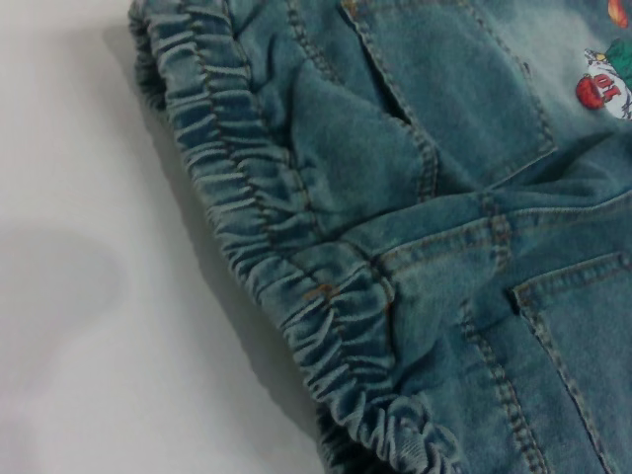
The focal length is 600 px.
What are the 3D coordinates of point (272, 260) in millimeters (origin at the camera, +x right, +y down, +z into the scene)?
(-16, 8, 241)

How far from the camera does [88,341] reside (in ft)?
0.691

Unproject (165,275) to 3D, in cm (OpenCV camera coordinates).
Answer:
(-5.7, 1.3, 23.5)

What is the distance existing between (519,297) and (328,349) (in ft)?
0.387

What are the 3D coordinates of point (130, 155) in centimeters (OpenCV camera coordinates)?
(-7.4, -3.5, 24.7)

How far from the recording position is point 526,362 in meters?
0.284

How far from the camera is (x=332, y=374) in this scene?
0.753 ft

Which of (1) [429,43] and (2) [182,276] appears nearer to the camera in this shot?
(2) [182,276]

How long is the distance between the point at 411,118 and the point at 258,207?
0.119m

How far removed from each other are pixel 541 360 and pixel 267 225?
149 mm

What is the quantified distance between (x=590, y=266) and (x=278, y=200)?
18.5cm

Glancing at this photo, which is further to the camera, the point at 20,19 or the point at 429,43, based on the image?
the point at 429,43

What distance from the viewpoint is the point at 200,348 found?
230 mm

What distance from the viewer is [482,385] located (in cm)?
26.8

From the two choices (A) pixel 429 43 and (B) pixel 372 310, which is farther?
(A) pixel 429 43

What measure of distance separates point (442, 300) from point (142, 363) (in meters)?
0.128

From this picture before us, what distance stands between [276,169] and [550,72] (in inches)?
10.08

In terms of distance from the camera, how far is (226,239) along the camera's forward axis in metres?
0.240

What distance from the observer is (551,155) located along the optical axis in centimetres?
37.6

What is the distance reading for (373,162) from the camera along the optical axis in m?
0.275

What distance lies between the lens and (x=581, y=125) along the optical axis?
16.16 inches
